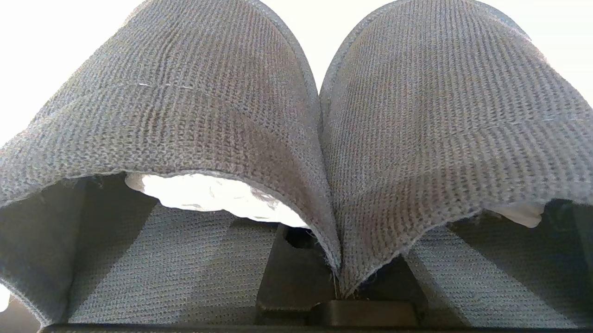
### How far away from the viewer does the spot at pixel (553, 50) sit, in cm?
46.7

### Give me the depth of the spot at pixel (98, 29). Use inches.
18.4

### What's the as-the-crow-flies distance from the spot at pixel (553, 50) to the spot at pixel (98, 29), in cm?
72.3

